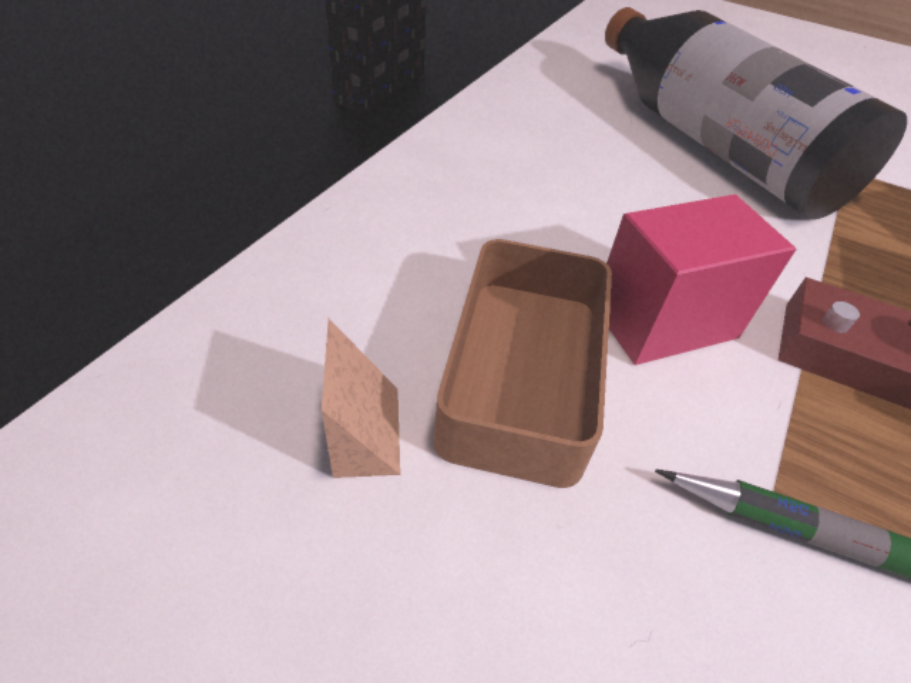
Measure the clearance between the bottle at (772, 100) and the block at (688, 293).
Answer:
Around 88 millimetres.
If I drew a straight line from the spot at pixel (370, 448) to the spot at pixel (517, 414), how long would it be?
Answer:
Around 66 millimetres.
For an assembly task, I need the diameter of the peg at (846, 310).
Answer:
Around 11 millimetres.
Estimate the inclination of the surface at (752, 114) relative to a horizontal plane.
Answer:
Around 70 deg.
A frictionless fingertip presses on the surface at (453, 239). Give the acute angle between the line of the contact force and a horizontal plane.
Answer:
Around 90 deg.
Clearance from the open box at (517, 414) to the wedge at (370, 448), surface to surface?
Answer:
Around 13 millimetres.
